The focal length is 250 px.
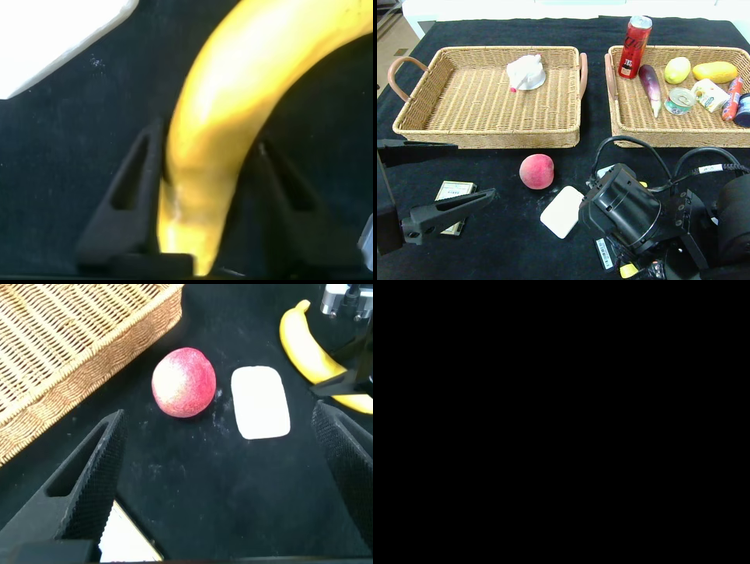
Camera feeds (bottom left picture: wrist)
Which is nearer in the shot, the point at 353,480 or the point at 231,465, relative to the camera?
the point at 353,480

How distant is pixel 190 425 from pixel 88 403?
4.73 inches

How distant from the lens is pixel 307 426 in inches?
12.05

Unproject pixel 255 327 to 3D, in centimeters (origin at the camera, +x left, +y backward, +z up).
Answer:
(-9.4, -33.3, 12.9)

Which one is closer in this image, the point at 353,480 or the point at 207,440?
the point at 353,480

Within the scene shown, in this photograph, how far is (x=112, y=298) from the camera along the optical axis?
0.317 meters

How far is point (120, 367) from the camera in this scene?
11.82 inches

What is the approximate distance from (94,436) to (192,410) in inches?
6.51

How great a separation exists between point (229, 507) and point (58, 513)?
233mm

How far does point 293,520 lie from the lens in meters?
0.278

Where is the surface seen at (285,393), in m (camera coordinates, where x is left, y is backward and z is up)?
(-0.127, -0.313, 0.038)

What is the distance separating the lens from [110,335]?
0.793 ft

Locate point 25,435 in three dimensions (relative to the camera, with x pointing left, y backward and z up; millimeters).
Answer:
(162, -260, -11)

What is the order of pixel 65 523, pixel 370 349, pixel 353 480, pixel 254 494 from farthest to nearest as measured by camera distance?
pixel 254 494 → pixel 370 349 → pixel 353 480 → pixel 65 523

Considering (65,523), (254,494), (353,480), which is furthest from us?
(254,494)

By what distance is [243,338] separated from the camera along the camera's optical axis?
32.7 cm

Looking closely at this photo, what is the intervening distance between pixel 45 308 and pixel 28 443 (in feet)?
0.531

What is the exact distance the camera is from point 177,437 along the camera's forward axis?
11.43 inches

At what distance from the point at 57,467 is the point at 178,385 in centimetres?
15.6

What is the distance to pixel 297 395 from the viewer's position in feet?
1.032

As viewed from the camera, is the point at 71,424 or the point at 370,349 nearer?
the point at 370,349

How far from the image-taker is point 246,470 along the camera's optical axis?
0.943 ft

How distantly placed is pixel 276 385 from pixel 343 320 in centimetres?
16.2
